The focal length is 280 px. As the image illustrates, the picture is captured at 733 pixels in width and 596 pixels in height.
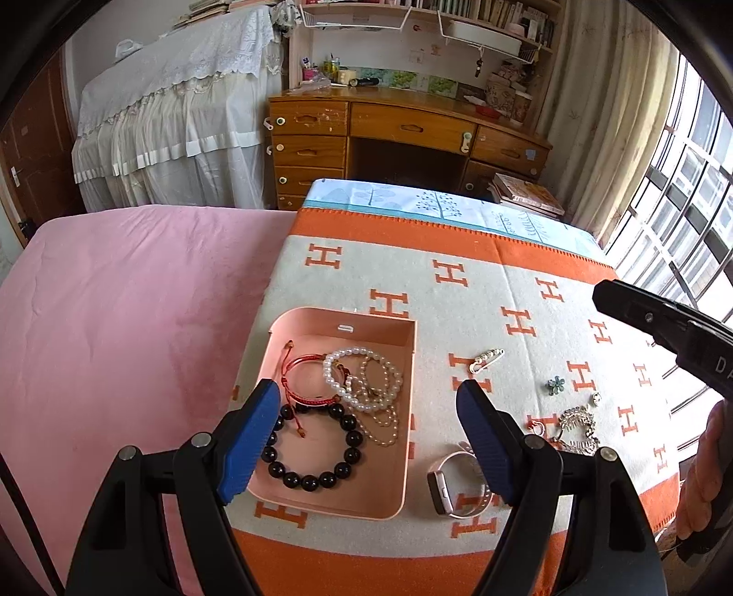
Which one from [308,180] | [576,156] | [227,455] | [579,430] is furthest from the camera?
[308,180]

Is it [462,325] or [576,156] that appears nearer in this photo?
[462,325]

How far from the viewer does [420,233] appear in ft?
1.39

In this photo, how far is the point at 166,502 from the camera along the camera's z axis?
10.10 inches

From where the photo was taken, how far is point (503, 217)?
493 millimetres

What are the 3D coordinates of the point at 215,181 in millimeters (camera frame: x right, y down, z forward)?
(-700, -604, 1083)

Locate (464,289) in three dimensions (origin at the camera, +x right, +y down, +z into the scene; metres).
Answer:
(0.132, -0.028, 0.360)

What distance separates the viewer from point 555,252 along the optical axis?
0.44 m

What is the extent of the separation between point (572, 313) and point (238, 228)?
0.70m

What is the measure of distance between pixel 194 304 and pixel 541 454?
55.7cm

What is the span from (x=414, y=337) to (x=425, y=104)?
1080mm

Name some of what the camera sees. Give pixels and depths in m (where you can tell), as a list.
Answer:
- H-patterned blanket (504,284): 0.373 m
- pin (488,356): 0.295 m
- watch (447,486): 0.214 m
- pink tray (403,413)

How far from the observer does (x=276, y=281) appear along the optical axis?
0.35m

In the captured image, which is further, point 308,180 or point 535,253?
point 308,180

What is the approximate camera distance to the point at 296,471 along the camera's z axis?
213mm

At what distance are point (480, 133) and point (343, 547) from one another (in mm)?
1235

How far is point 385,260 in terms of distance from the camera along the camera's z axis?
382 millimetres

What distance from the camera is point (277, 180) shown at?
1.19 metres
